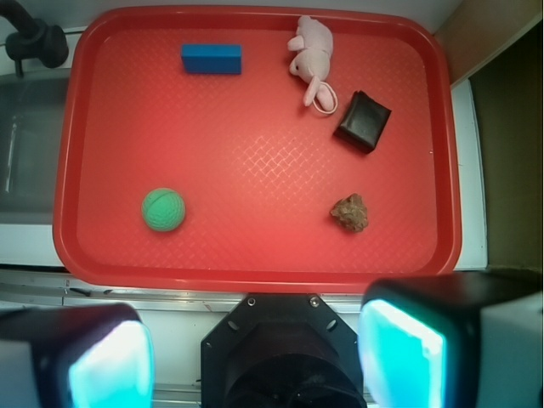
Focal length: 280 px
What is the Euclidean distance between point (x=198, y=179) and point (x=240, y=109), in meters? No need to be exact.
From point (x=198, y=179) to point (x=240, y=109) it is 0.09 m.
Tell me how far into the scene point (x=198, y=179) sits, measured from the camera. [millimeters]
Measured from the camera, point (x=198, y=179) is 291 mm away.
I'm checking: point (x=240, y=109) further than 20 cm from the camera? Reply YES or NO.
YES
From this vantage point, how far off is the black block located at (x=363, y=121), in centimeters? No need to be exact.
The camera is separated from the black block located at (x=363, y=121) by 27 cm.
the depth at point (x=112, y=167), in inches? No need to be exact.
Measured from the camera, point (x=112, y=167) is 11 in away.
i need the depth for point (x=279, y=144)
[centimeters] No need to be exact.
Looking through the camera, point (x=279, y=144) is about 29 cm away.
